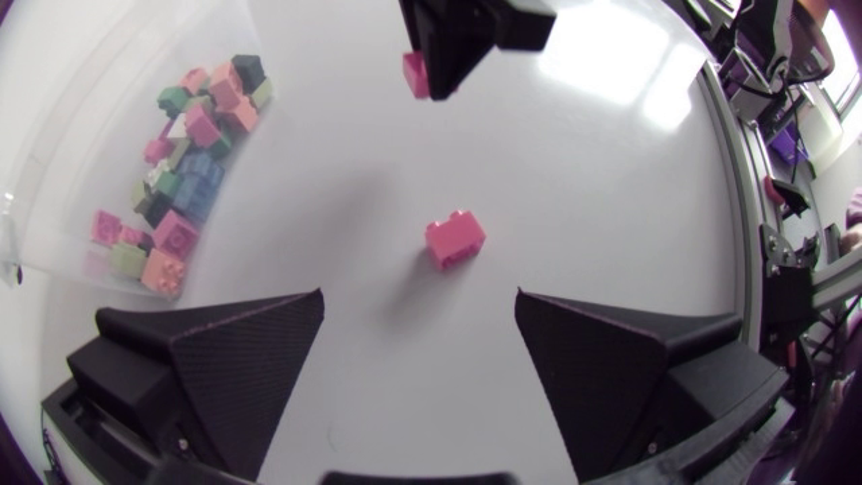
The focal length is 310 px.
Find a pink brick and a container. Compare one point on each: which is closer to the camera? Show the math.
Pink brick: at (455, 236), depth: about 17.5 cm
Container: at (186, 38), depth: about 13.2 cm
Depths: 13.2 < 17.5
Closer: container
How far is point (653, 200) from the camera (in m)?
0.208
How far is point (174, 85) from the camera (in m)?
0.142
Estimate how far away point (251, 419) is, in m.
0.055
